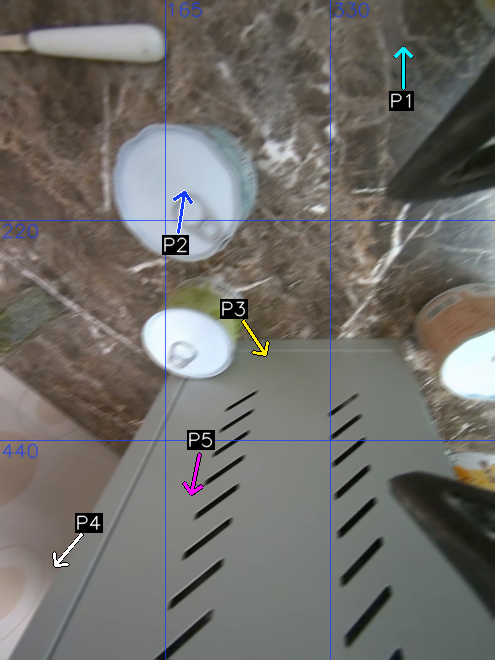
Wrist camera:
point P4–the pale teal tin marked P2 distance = 22.1 inches.
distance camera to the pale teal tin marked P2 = 6.6 inches.
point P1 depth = 6.4 inches.
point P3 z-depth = 10.9 inches.
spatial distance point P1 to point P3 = 8.9 inches.
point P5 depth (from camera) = 6.8 inches.
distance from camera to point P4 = 16.2 inches.
